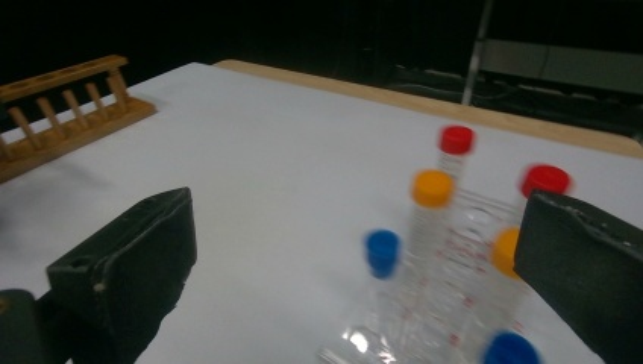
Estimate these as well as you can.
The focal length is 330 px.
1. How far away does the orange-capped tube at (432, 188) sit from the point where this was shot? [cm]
Roughly 16.8cm from the viewpoint.
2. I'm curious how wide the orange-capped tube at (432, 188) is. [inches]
Approximately 0.6in.
